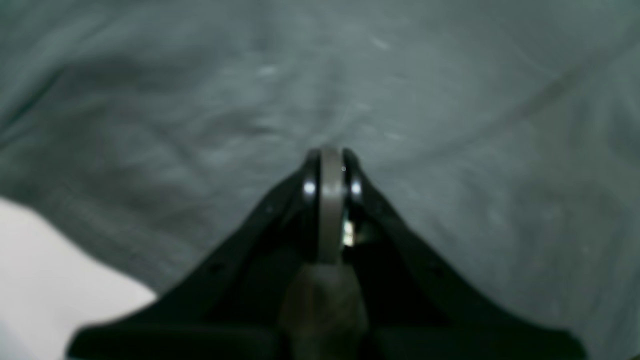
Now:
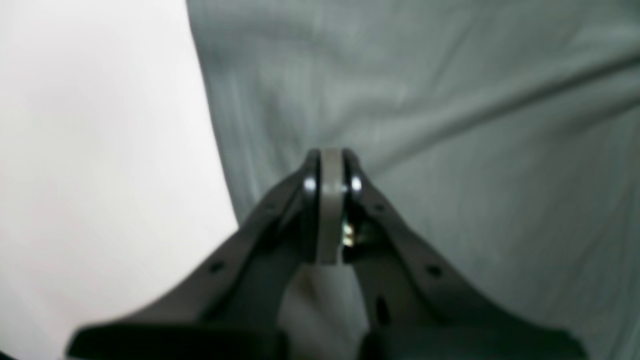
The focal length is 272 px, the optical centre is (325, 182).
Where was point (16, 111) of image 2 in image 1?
out of view
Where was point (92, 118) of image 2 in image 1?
out of view
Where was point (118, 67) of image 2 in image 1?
out of view
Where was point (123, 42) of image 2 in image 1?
out of view
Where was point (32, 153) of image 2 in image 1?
out of view
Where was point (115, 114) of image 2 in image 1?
out of view
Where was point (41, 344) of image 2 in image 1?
out of view
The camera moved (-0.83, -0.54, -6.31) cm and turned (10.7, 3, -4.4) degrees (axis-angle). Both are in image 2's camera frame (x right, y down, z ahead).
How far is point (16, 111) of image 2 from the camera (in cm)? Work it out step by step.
Match in image 1: out of view, so can't triangulate
Estimated depth ≈ 16.9 cm
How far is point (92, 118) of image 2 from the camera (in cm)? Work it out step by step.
Match in image 1: out of view, so can't triangulate
Estimated depth ≈ 17.3 cm
